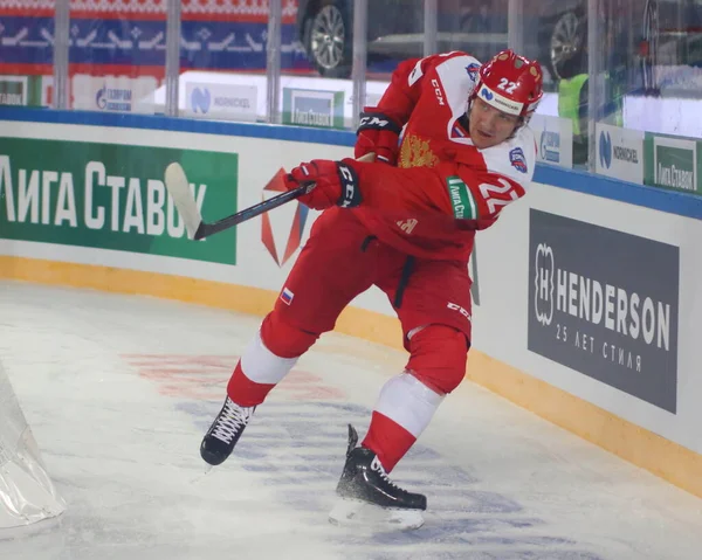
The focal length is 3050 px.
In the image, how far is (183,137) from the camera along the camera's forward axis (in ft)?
54.5

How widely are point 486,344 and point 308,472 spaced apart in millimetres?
2927

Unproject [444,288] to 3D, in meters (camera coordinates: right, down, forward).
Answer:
(0.26, 0.02, 8.68)

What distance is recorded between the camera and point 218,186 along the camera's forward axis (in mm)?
16281

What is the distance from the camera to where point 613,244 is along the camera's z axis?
1058 centimetres

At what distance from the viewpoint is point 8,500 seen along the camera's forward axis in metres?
8.31

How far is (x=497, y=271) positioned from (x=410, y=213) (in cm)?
414

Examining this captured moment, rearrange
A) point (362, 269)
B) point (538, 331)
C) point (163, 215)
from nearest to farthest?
point (362, 269) < point (538, 331) < point (163, 215)

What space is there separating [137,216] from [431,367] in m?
8.78

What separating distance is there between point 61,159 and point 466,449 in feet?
23.9

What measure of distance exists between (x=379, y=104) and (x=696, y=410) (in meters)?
1.38

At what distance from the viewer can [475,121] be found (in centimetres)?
832

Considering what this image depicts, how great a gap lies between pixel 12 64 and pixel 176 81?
4.55 feet

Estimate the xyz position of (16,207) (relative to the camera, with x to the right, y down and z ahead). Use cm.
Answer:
(-195, -42, 1778)

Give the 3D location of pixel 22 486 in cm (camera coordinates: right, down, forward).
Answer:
(-91, 57, 842)

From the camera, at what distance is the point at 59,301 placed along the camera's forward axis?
645 inches

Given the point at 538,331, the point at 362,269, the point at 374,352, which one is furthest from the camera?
the point at 374,352

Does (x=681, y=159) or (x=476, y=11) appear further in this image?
(x=476, y=11)

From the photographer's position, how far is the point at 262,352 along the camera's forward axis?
9039mm

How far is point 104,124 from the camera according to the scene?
56.6 feet

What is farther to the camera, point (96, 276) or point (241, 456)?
point (96, 276)

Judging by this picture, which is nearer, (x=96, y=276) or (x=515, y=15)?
(x=515, y=15)

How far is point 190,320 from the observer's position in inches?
607
